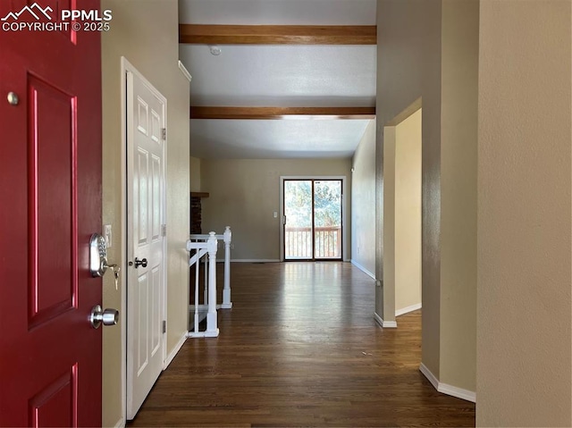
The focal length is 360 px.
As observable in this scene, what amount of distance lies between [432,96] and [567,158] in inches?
78.2

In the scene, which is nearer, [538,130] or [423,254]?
[538,130]

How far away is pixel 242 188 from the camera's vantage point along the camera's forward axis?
29.2ft

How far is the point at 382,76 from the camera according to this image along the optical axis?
3779 mm

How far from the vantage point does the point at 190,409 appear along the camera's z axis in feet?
7.20

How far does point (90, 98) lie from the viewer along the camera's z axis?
998mm

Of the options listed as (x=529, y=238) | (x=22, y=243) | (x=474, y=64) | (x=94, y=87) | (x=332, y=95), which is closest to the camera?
(x=22, y=243)

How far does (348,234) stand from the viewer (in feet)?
28.7

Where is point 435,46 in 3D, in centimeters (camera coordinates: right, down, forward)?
(103, -115, 248)

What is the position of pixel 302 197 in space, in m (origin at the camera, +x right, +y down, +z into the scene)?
(0.41, -0.40, 8.97)

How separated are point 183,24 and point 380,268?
3375 millimetres

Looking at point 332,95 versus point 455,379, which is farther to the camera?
point 332,95

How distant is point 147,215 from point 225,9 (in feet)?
8.42

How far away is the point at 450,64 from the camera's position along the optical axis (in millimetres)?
2375

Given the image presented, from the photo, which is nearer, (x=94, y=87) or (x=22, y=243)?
(x=22, y=243)

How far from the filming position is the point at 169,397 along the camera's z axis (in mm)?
2336

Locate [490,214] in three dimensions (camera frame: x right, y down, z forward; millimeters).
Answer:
(577, 0, 1019)

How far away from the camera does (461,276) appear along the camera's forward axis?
2.39 metres

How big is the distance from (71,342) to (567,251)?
3.77 feet

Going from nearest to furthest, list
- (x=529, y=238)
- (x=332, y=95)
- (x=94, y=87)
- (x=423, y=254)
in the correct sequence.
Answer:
(x=529, y=238) → (x=94, y=87) → (x=423, y=254) → (x=332, y=95)

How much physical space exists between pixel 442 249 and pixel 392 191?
1.49 m

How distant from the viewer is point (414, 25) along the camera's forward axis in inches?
114

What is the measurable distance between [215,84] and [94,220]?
185 inches
